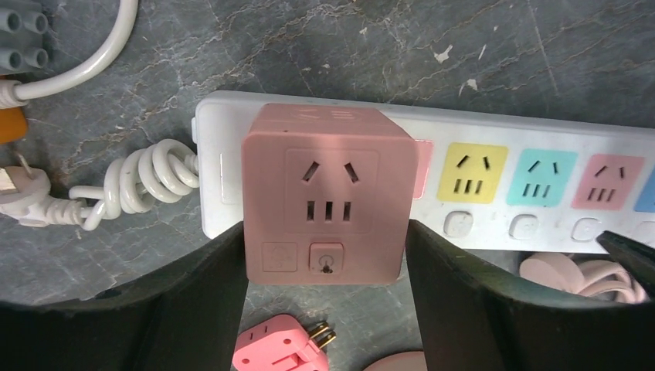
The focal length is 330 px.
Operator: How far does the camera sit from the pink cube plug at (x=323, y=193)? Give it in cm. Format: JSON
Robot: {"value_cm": 11.4}
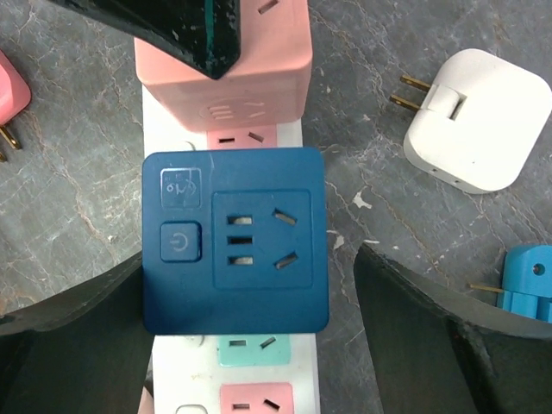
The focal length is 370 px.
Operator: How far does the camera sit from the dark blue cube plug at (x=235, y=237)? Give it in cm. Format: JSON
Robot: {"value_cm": 11.9}
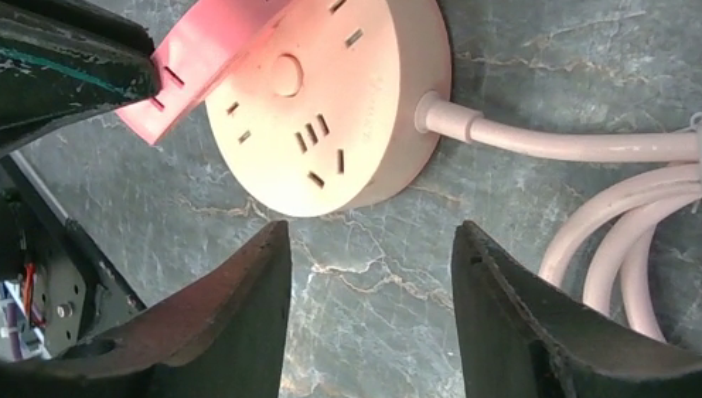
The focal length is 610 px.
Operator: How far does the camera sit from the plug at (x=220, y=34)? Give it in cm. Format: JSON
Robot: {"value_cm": 16.8}
